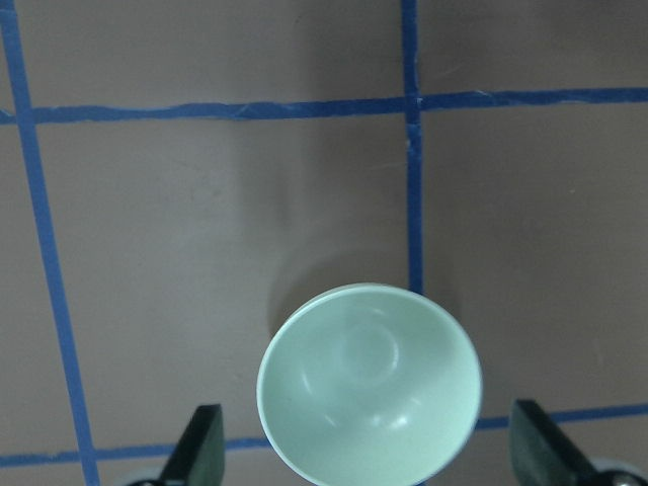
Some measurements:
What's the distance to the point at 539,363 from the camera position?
34.4 centimeters
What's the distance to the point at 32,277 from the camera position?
30.4 centimeters
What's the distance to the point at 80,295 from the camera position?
30.8 centimeters
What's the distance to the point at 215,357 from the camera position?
32.5 centimeters
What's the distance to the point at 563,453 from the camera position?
11.4 centimeters
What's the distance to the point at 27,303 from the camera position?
30.8 centimeters
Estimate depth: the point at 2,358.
31.5 centimeters
